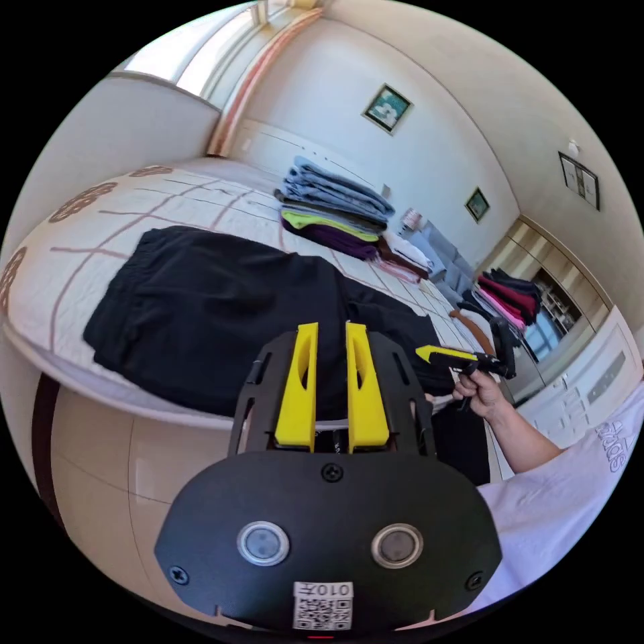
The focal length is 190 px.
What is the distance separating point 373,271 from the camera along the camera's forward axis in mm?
923

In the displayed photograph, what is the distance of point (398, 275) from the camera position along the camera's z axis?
1084mm

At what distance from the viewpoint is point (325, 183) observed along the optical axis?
630 millimetres

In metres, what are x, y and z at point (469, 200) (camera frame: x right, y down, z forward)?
(2.797, -2.416, 2.420)

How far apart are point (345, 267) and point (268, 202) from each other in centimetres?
63.2

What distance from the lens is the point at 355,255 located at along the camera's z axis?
0.929 meters

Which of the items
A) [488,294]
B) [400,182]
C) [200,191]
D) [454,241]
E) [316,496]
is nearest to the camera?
[316,496]

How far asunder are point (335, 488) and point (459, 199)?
167.55 inches

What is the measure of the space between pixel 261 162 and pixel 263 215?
2250mm

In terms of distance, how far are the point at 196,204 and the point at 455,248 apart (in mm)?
4239

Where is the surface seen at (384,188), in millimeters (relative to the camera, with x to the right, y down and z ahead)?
(986, -2237, 2434)

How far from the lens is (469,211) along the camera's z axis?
258.8cm

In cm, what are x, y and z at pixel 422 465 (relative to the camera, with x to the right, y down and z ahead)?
(3.2, 4.4, 4.6)

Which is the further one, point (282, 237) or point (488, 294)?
point (488, 294)

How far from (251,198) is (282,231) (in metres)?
0.403

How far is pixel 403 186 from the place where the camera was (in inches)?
93.98

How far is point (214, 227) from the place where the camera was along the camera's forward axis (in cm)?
50.6

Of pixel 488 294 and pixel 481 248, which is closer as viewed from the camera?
pixel 488 294

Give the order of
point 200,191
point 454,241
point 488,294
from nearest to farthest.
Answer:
1. point 200,191
2. point 488,294
3. point 454,241

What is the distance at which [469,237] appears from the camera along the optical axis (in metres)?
3.040

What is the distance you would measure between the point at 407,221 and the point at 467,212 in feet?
4.846

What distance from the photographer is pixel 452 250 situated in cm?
304.7
